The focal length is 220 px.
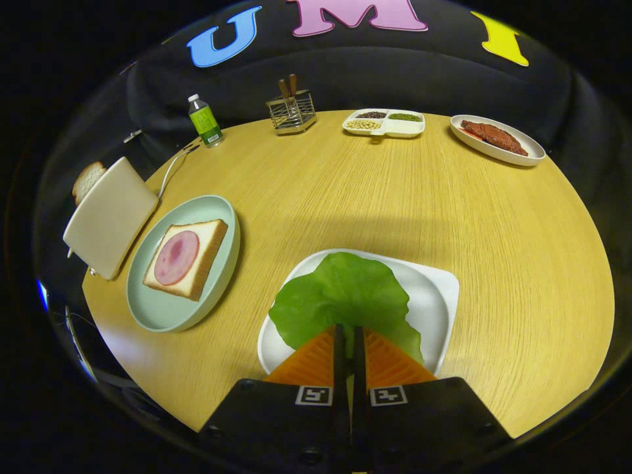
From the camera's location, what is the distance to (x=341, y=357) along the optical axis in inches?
3.82

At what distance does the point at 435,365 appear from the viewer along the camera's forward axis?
0.347 feet

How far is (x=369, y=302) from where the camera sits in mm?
140

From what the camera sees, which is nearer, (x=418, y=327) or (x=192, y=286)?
(x=418, y=327)

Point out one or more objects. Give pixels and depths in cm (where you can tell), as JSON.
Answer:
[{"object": "white tray", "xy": [436, 299], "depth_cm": 13.4}, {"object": "pale green plate", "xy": [153, 309]}, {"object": "toaster cord", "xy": [164, 179]}, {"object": "pink meat round", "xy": [176, 257], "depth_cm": 22.1}, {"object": "leafy greens", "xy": [342, 295], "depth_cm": 14.9}]

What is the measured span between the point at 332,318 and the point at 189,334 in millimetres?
163

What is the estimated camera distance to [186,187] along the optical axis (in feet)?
1.292

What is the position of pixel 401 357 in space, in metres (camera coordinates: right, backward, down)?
(0.043, -0.090, 0.073)

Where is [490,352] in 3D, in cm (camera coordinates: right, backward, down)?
(13.0, -10.1, 10.4)

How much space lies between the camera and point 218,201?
0.261 metres

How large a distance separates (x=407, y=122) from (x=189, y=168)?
1.728 ft

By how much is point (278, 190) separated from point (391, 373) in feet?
0.891

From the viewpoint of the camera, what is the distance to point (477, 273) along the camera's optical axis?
0.484 feet

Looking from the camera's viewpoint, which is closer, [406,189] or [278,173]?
[406,189]

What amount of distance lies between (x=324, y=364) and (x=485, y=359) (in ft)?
0.420

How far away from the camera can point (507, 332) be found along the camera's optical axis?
4.14 inches

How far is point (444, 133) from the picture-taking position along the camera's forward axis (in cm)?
32.5

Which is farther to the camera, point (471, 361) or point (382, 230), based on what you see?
point (382, 230)
